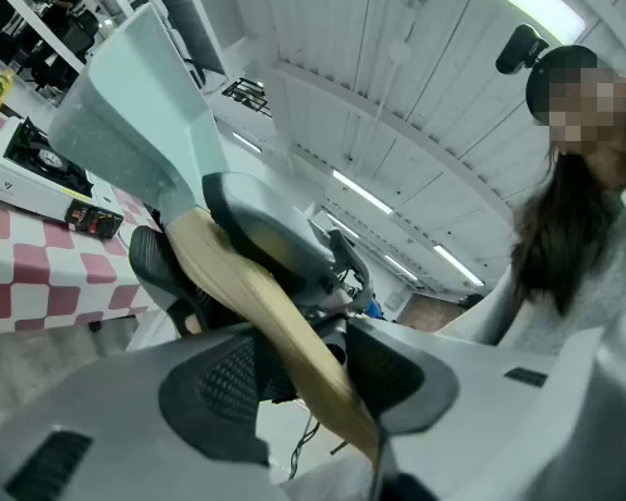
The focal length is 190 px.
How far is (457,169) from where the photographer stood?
1720 mm

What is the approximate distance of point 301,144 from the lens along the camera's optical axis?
12.361 feet

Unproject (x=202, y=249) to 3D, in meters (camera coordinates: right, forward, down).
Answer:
(-0.054, 0.085, 0.001)

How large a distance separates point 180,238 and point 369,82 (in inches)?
94.59

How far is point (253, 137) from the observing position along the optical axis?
446.3 cm

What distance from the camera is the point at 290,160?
4.42 m

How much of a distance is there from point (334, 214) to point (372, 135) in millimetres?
2880

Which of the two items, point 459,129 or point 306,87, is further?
point 306,87

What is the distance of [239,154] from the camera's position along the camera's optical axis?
459.9cm

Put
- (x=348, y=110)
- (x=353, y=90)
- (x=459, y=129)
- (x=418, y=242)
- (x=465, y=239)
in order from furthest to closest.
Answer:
(x=418, y=242)
(x=465, y=239)
(x=348, y=110)
(x=353, y=90)
(x=459, y=129)

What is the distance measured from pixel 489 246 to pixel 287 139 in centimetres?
431.8

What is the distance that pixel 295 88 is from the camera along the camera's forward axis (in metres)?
2.25

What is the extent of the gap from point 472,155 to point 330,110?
1948 millimetres

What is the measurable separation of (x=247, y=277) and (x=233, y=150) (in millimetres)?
5710

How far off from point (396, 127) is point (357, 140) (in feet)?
2.90

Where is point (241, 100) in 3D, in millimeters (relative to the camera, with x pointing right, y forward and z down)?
(-1963, 4023, -4027)

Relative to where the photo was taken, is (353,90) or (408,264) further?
(408,264)

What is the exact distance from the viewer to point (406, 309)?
5.46 meters

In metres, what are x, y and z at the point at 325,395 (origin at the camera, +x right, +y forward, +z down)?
(0.006, 0.080, 0.069)

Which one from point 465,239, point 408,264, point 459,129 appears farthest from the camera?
point 408,264

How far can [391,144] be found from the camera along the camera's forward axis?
218.7 cm

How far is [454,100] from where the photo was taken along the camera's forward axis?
1148mm

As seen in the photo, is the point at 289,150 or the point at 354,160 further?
the point at 289,150
